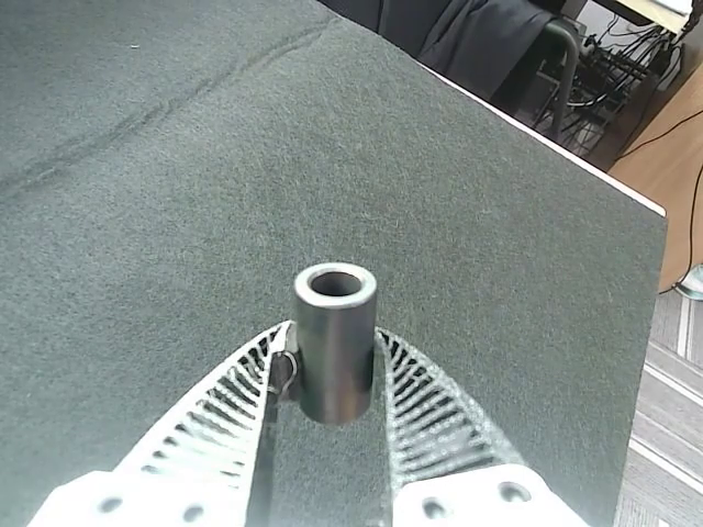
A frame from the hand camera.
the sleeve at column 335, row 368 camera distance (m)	0.110
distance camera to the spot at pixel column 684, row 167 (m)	1.203
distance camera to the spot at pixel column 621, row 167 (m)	1.353
